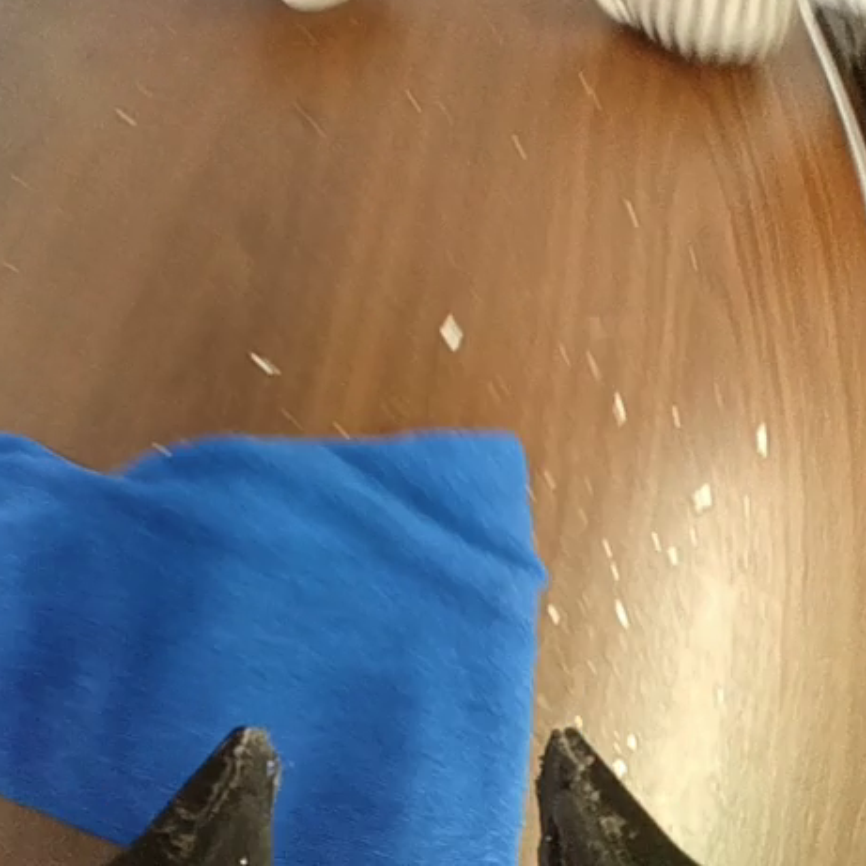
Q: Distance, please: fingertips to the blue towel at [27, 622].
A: 17.0 cm.
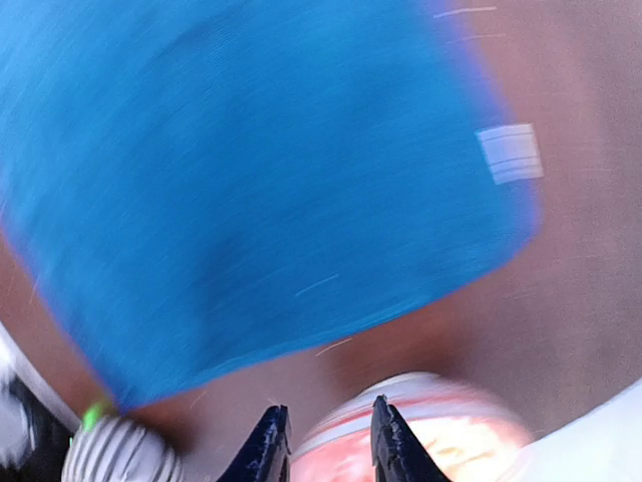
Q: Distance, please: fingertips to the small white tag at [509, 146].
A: 12.8 cm.
